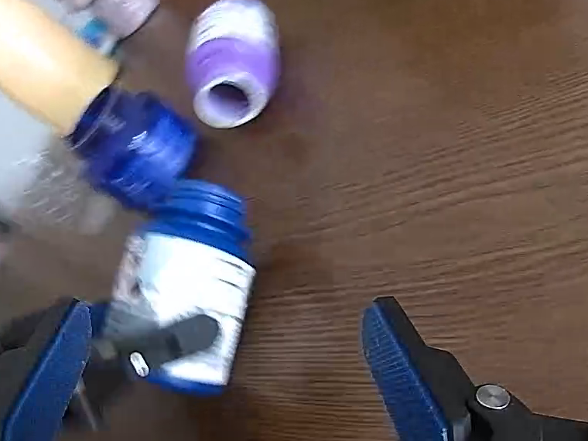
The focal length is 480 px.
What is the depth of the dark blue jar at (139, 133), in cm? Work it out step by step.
Physical size ≈ 7.9 cm
Edges: (100, 190), (161, 102)
Size in pixels = √((161 - 100)² + (190 - 102)²) = 107 px
Depth = focal length · physical size / size in pixels = 480 · 7.9 / 107 = 35.4 cm
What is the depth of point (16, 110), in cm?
125.7
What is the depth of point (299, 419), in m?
0.18
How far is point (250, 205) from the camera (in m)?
0.29
